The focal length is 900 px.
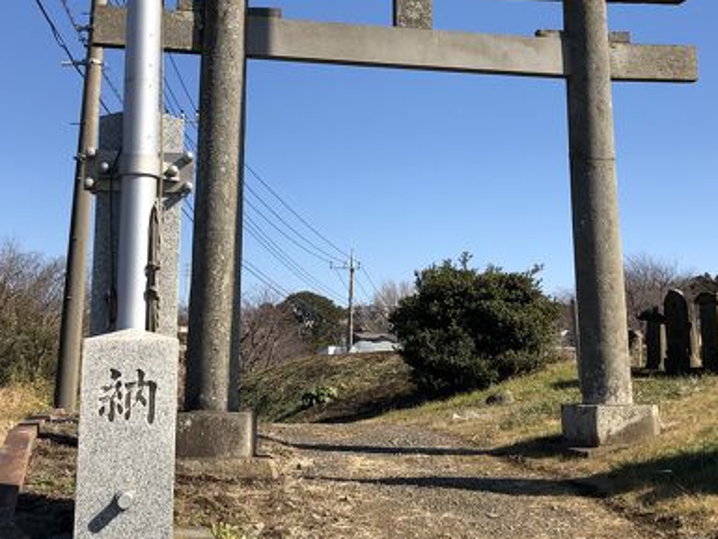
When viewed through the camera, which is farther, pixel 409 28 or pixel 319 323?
pixel 319 323

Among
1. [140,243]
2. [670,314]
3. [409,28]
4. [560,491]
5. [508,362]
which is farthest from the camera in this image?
[508,362]

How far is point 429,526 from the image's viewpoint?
6.44m

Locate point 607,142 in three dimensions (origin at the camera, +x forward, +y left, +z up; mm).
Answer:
(9830, -2746, 1403)

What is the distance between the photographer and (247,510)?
6.81 meters

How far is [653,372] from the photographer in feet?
48.9

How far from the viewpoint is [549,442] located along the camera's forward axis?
9962 mm

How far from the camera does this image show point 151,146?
5.69 meters

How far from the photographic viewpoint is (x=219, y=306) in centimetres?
863

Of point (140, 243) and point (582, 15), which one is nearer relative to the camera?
point (140, 243)

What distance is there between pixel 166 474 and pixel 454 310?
13.2 meters

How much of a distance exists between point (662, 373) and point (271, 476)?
28.0 ft

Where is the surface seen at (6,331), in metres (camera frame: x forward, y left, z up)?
(30.62, 11.78, -2.03)

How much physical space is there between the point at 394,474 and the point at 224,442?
1623mm

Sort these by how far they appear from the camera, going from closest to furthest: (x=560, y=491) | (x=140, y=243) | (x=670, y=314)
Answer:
(x=140, y=243) → (x=560, y=491) → (x=670, y=314)

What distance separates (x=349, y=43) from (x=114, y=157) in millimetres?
4094

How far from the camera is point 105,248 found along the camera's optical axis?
738 centimetres

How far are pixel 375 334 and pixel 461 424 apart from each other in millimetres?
59490

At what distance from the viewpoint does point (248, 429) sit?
27.6ft

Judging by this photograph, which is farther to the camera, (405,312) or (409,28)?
(405,312)

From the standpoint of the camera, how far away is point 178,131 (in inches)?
293

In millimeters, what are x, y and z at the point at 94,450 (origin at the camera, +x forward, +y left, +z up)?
(5120, 1470, -1000)

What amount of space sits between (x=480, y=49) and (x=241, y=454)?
5.02m
